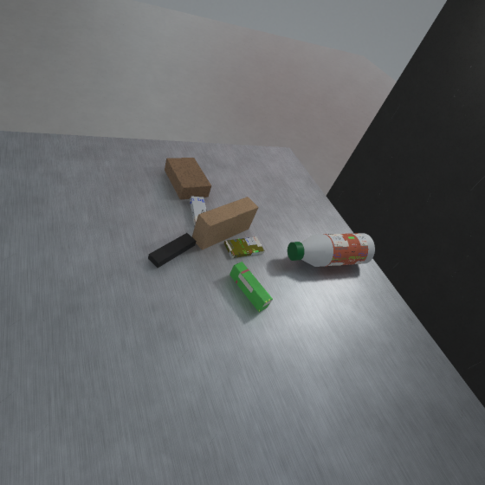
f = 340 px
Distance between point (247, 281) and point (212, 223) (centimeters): 9.6
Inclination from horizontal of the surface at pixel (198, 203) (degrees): 0
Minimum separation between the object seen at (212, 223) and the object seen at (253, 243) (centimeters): 0.5
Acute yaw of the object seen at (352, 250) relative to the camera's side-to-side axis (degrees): 18
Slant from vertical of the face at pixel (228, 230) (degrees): 0
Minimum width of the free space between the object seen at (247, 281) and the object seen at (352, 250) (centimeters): 8.5
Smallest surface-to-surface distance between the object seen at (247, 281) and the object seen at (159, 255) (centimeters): 7.1
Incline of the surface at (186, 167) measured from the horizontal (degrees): 0
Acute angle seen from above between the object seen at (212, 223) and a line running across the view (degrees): 42
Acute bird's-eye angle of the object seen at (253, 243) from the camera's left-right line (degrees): 25
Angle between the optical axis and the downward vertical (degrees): 47
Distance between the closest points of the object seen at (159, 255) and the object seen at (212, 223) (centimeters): 0.4
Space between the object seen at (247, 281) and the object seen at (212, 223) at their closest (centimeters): 5.8
